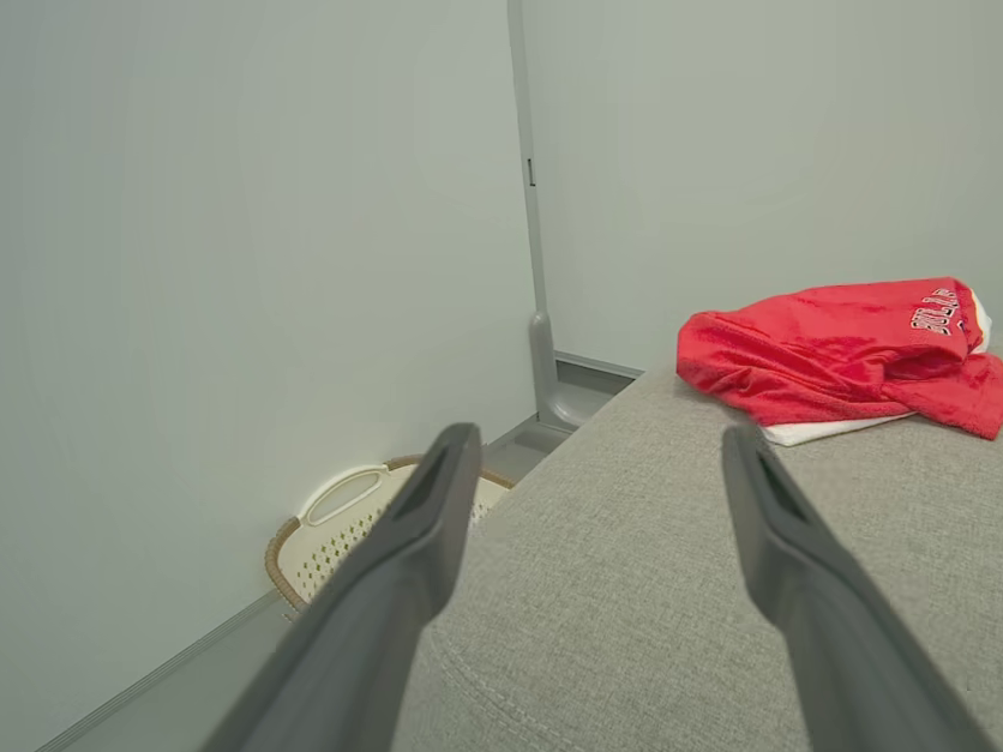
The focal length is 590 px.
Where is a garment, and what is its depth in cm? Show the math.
Pixel: (846, 354)
Edges: (675, 367), (999, 357)
Size in pixels = √((999 - 675)² + (367 - 357)²) = 324 px
Real size ≈ 22.2 cm
Depth = focal length × real size / size in pixels = 590 × 22.2 / 324 = 40.4 cm
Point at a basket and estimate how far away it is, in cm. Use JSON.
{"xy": [342, 527], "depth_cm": 67.8}
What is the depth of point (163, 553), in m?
0.54
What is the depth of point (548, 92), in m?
0.93
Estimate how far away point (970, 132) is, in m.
0.68
